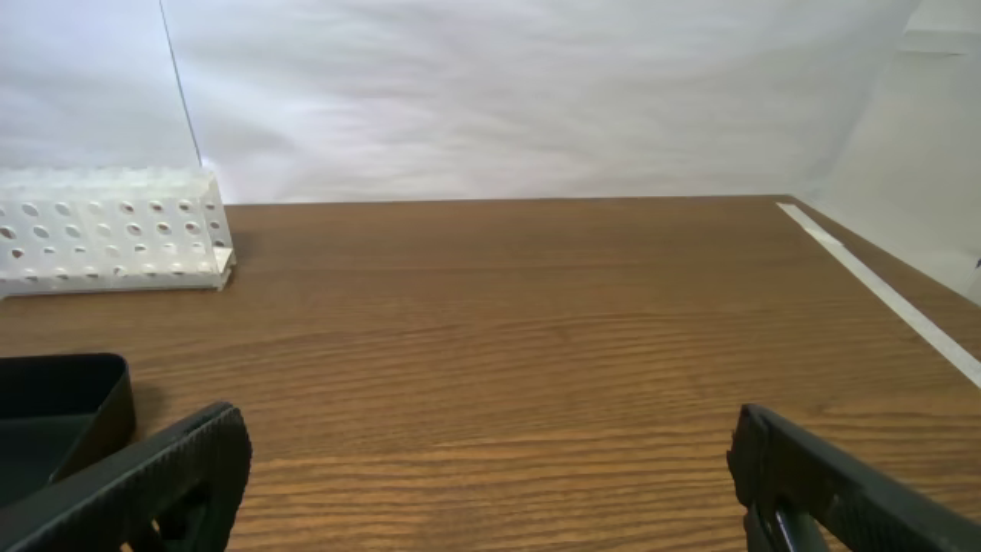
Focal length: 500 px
Counting only the direction the gripper points, the black tray located at (66, 393) is ahead of the jaw tips by 5.1 inches.
Aligning the TCP with the white perforated plastic rack located at (108, 229) requires a shift to the left.
I need to move sideways to line up with the black tray located at (66, 393), and the move is 10.6 inches left.
